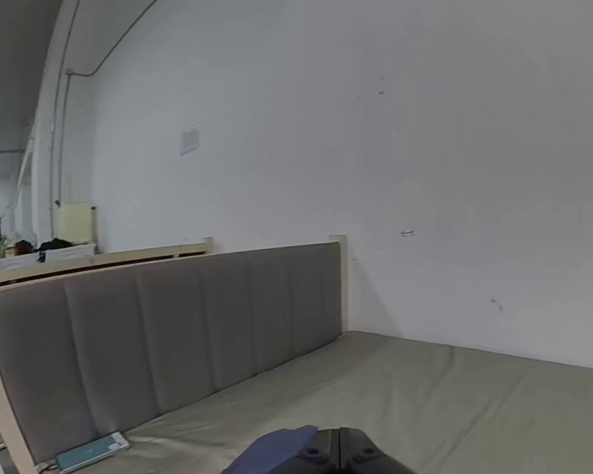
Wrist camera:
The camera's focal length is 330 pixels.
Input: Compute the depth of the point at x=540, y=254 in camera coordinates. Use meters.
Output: 0.832
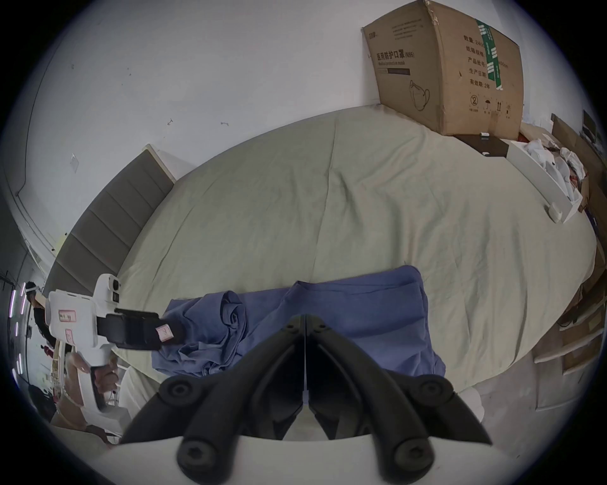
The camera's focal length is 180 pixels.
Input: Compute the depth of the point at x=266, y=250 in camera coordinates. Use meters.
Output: 0.317
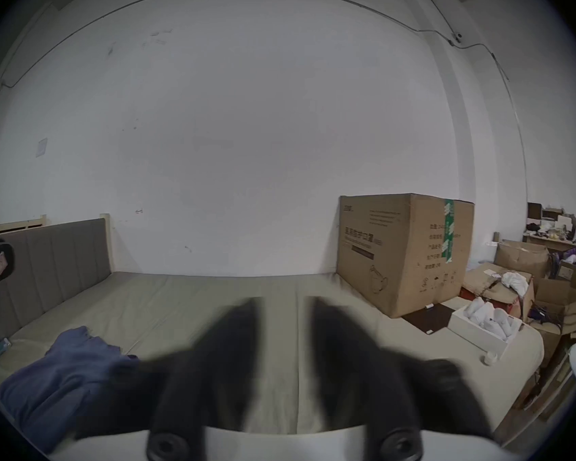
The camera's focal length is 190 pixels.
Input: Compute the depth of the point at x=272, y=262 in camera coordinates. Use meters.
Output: 1.156
